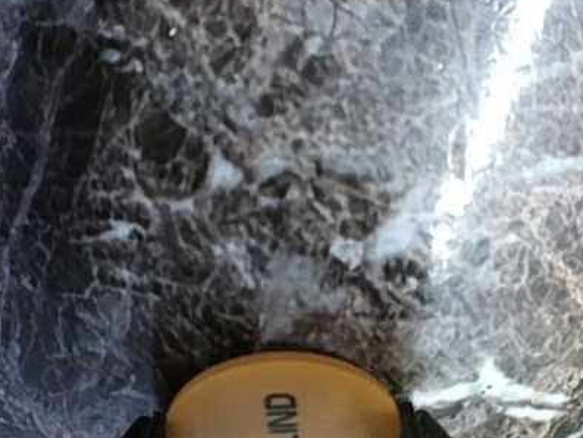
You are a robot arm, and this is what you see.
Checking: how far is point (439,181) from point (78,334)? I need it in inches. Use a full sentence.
As the crow flies, point (439,181) to point (78,334) is 2.9 in.
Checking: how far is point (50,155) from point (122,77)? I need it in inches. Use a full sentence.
As the crow flies, point (50,155) to point (122,77) is 0.8 in.
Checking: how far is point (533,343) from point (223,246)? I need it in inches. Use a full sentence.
As the crow flies, point (533,343) to point (223,246) is 2.6 in.
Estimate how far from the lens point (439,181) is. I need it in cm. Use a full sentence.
Point (439,181) is at a depth of 8.0 cm.
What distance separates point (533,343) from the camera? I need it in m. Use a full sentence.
Point (533,343) appears at a camera distance of 0.095 m.
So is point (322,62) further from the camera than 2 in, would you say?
yes
